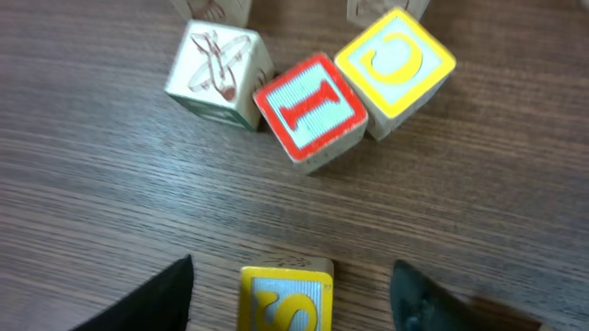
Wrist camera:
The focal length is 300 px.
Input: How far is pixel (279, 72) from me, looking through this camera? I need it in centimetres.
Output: 14.0 cm.
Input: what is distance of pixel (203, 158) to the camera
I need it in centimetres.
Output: 13.8 cm.
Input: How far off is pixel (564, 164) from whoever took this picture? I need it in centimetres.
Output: 11.7 cm.
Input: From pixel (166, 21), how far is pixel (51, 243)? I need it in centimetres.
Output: 12.3 cm.
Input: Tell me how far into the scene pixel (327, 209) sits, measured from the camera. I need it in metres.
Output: 0.126 m.
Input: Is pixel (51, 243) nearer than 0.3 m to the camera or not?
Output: Yes.
